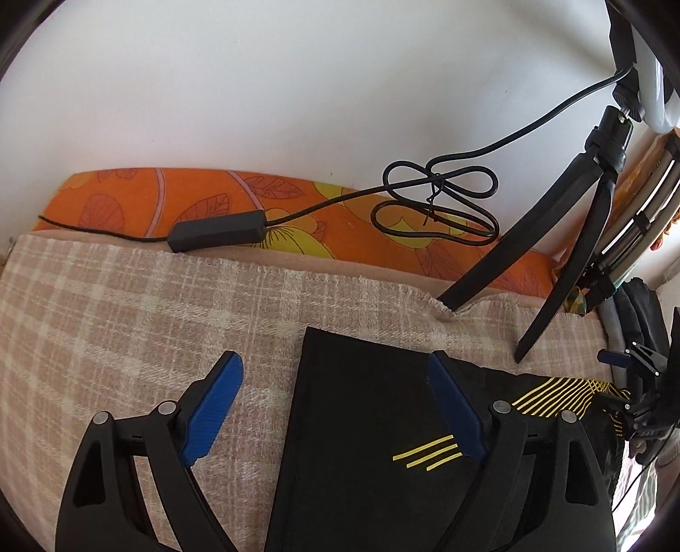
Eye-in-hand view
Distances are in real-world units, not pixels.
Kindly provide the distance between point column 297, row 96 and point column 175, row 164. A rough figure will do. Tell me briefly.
5 inches
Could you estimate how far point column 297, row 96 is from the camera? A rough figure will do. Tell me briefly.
It's about 6 inches away.
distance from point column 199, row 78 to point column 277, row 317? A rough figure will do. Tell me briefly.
Straight line: 7 inches.
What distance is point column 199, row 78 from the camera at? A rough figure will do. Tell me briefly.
Looks like 5 inches.
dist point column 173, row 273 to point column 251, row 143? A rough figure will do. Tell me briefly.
The distance is about 5 inches.
